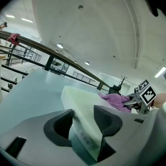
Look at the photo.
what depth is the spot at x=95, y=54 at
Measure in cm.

The spot at x=95, y=54 has a depth from the camera of 391.4 cm.

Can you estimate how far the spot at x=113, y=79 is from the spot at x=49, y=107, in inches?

Straight-line distance, the spot at x=49, y=107 to the spot at x=113, y=79: 222.8 in.

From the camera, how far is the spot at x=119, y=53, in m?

The spot at x=119, y=53 is at a depth of 2.573 m.

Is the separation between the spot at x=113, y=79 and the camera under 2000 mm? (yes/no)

No.

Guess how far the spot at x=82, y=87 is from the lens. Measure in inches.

The spot at x=82, y=87 sits 24.4 in from the camera.

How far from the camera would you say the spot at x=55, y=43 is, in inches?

The estimated depth of the spot at x=55, y=43 from the camera is 153.8 in.

